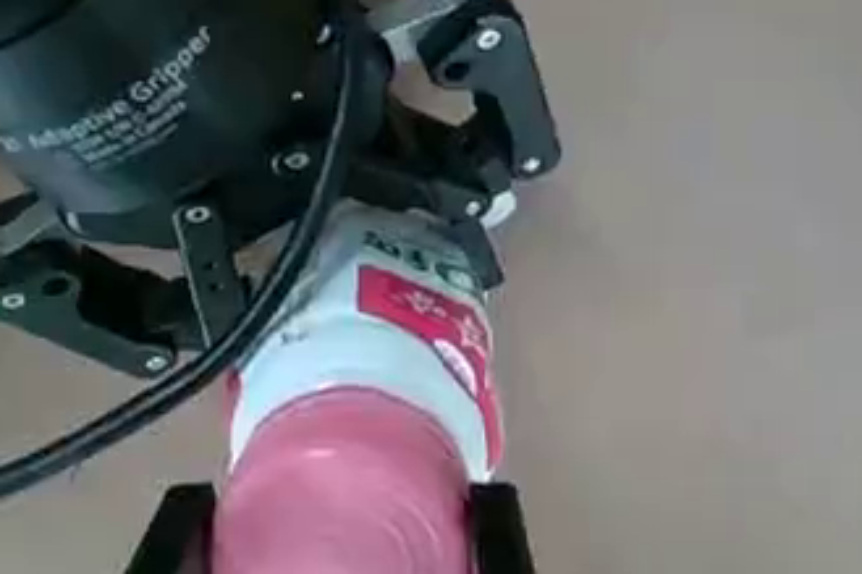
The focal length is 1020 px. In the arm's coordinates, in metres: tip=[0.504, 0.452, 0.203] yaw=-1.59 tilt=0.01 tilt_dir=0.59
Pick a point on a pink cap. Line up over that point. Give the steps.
Pink cap: at (334, 562)
Where the gripper would land: (348, 524)
Offset right in the image ≈ -0.001 m
Offset up in the image ≈ -0.001 m
Image right, in the arm's axes = (cos(yaw), sin(yaw)) = (cos(-1.59), sin(-1.59)) = (-0.019, -1.000)
Image up, in the arm's axes = (-sin(yaw), cos(yaw)) = (1.000, -0.019)
Move = offset right · image right + offset up · image up = -0.001 · (-0.019, -1.000) + (-0.001) · (1.000, -0.019) = (-0.001, 0.001) m
Goal = tip + move = (0.504, 0.452) + (-0.001, 0.001) = (0.503, 0.453) m
Length of the move = √((-0.001)² + 0.001²) = 0.001 m
Lined up before moving (within 0.02 m)? 0.001 < 0.02, so yes
